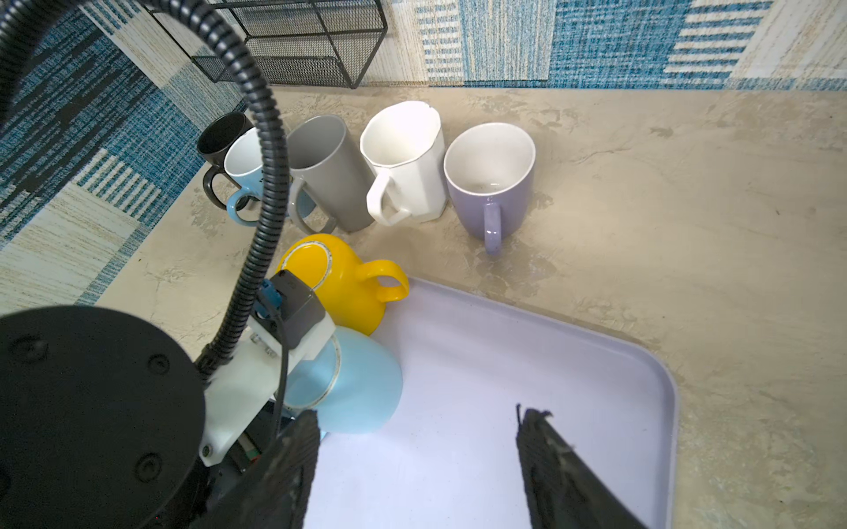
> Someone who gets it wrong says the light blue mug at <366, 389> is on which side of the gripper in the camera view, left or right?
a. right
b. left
a
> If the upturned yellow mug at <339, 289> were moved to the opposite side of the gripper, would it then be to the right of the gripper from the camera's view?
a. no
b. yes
b
